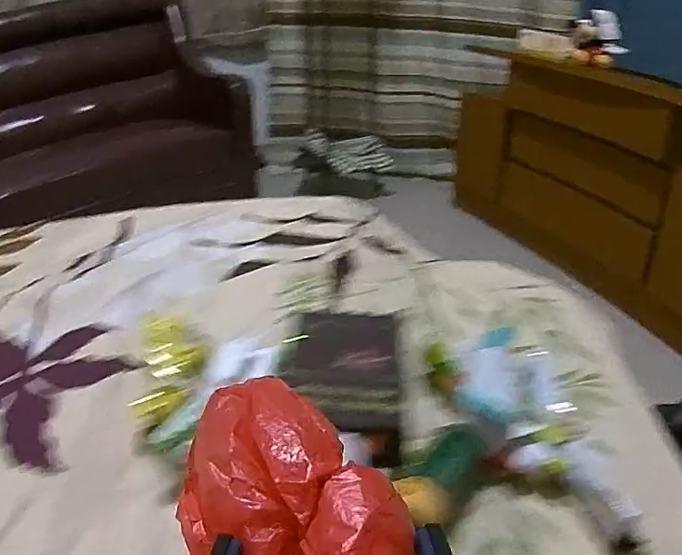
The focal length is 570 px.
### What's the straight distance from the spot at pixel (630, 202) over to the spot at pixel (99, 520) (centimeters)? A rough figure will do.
I get 161 centimeters.

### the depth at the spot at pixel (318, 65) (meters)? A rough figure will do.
Roughly 2.40 meters from the viewpoint.

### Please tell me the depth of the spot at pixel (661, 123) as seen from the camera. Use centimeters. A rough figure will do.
Depth: 130 centimeters.

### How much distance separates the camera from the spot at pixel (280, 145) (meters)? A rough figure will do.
About 2.70 meters.

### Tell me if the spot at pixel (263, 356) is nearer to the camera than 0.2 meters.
No

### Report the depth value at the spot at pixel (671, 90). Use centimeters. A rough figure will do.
Looks like 125 centimeters.

